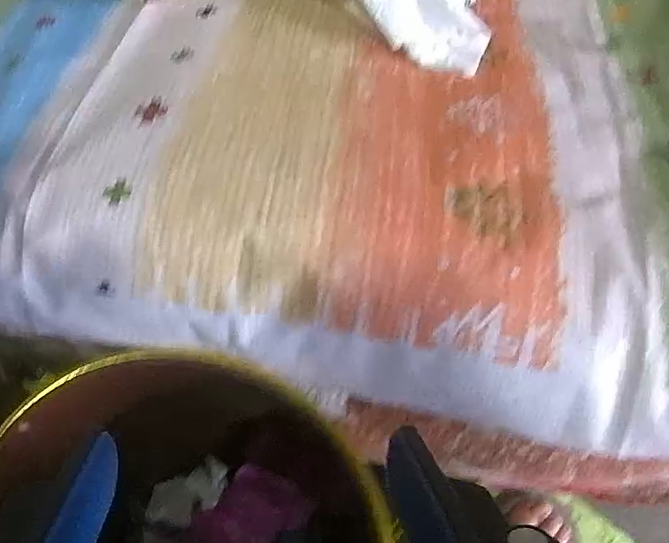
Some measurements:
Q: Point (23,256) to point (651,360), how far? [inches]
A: 14 inches.
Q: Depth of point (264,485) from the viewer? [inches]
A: 17 inches.
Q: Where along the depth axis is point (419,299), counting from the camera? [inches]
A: 10 inches.
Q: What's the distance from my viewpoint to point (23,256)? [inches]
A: 11 inches.
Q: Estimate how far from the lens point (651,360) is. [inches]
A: 10 inches.
